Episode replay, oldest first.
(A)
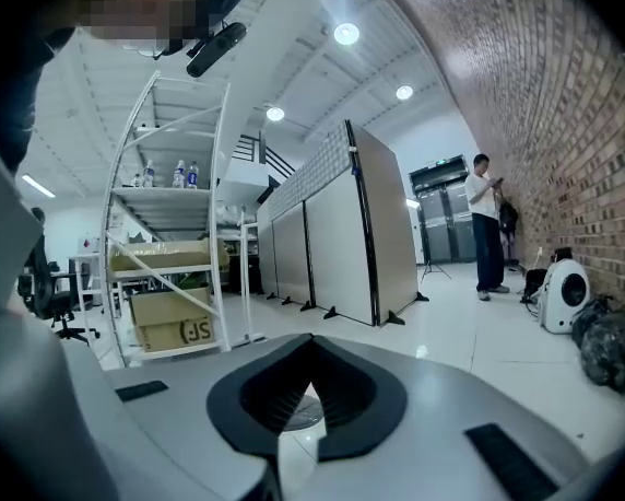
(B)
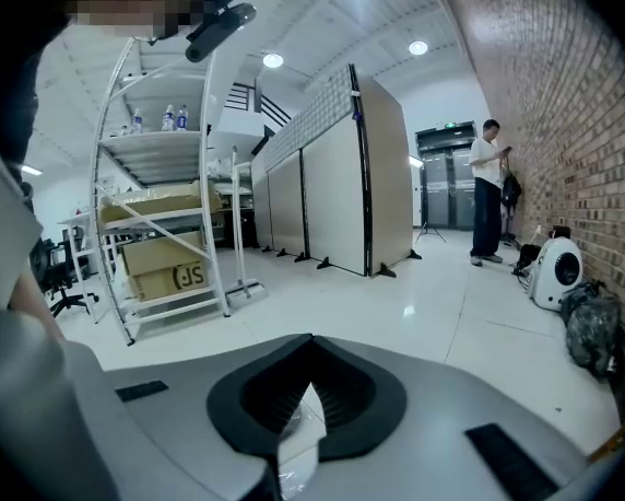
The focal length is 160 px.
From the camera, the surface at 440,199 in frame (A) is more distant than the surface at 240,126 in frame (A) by eight feet.
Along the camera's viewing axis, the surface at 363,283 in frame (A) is four feet out.
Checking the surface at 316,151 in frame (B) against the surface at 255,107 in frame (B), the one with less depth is the surface at 316,151 in frame (B).
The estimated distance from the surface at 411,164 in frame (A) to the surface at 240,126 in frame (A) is seventeen feet.
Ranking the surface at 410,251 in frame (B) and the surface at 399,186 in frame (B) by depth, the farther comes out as the surface at 410,251 in frame (B).
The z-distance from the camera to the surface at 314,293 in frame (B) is four feet.
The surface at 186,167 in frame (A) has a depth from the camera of four feet.
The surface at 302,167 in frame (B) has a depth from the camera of six feet.
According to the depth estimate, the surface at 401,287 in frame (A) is five feet from the camera.
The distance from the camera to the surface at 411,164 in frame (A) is fifteen feet.
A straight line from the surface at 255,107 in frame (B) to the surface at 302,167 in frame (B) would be nine feet long.
